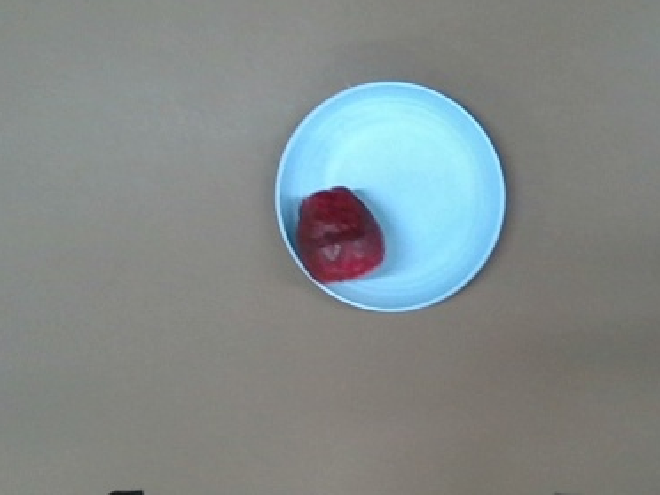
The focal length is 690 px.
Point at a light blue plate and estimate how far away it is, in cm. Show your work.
Pixel: (396, 142)
Opposite edges: (390, 82), (390, 311)
Apparent span = 311 − 82 = 229 px
Physical span ≈ 20.0 cm
Distance from the camera = focal length × physical span / apparent span = 690 × 20.0 / 229 = 60.3 cm
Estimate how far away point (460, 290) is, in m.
0.627
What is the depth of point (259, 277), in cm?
63.9
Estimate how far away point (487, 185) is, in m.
0.600
